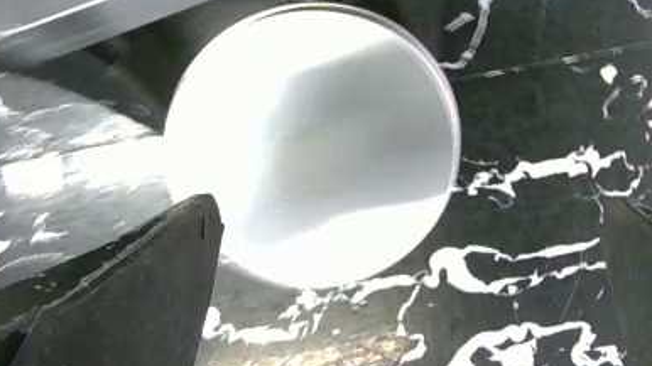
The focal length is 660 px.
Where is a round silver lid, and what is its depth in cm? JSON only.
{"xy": [315, 117], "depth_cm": 19.0}
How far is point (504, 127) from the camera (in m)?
0.27
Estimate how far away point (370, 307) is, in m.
0.27
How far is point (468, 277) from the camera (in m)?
0.27
